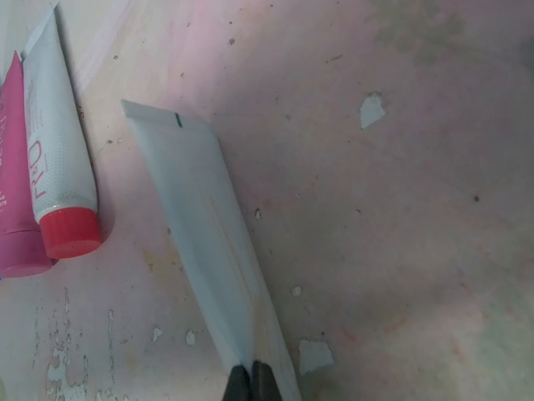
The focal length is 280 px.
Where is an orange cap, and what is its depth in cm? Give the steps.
Position in the image: (68, 226)
Endpoints: (65, 208), (74, 256)
Size in the image = √((74 − 65)² + (256 − 208)²) = 49 px
True size ≈ 2.7 cm
Distance = focal length × true size ÷ size in the image = 280 × 2.7 ÷ 49 = 15.4 cm
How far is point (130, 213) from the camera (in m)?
0.159
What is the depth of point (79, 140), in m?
0.166
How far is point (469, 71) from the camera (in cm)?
9.2
